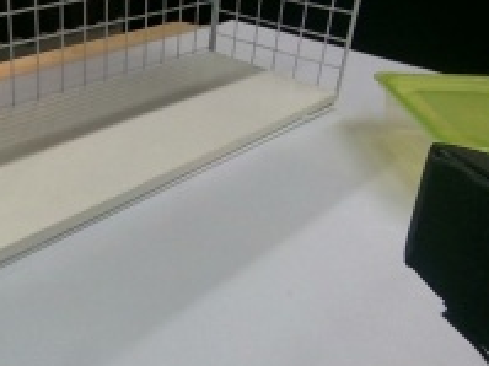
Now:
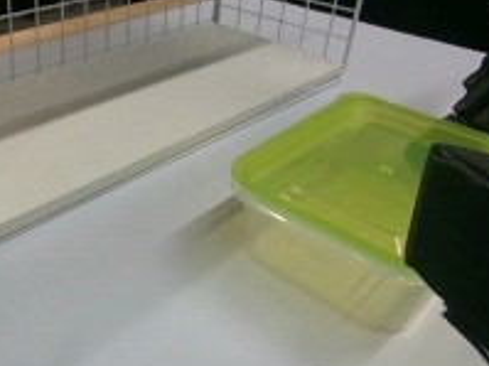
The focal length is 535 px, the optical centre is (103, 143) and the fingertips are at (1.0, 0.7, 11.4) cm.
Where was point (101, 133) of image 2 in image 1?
[101, 159]
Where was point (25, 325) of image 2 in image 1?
[25, 348]
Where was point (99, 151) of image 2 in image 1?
[98, 176]
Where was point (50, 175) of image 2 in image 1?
[50, 200]
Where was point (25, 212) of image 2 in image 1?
[26, 237]
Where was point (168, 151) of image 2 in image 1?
[167, 176]
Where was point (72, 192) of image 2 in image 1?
[72, 217]
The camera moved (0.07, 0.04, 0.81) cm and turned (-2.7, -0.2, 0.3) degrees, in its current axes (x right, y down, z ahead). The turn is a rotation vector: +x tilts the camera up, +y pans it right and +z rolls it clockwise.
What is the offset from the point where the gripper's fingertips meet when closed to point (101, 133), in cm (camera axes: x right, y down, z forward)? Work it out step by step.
Same point in image 1: (101, 159)
Lens distortion: small
Corrected for the turn = (101, 159) rotated by (2.7, 0.2, -0.3) degrees = (103, 134)
Disparity in x = 103 − 101 = 2 px, too small to triangulate
Depth by eye ≈ 37.0 cm
Right of the camera = (x − centre x) × depth ÷ focal length = (101 − 103) × 37.0 ÷ 535 = -0.1 cm
Down from the camera = (y − centre y) × depth ÷ focal length = (133 − 143) × 37.0 ÷ 535 = -0.7 cm
From the fingertips = (right, down, depth) − fingertips = (-0.1, -0.7, 37.0) − (1.0, 0.7, 11.4) = (-1.1, -1.4, 25.6) cm
Between the fingers? no
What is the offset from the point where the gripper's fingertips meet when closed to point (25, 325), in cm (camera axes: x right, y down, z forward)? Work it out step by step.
Same point in image 1: (25, 348)
Lens distortion: small
Corrected for the turn = (25, 348) rotated by (2.7, 0.2, -0.3) degrees = (29, 320)
Disparity in y = 320 − 325 = -5 px, too small to triangulate
Depth by eye ≈ 24.4 cm
Right of the camera = (x − centre x) × depth ÷ focal length = (25 − 103) × 24.4 ÷ 535 = -3.6 cm
Down from the camera = (y − centre y) × depth ÷ focal length = (325 − 143) × 24.4 ÷ 535 = 8.3 cm
From the fingertips = (right, down, depth) − fingertips = (-3.6, 8.3, 24.4) − (1.0, 0.7, 11.4) = (-4.6, 7.6, 13.0) cm
Between the fingers? no
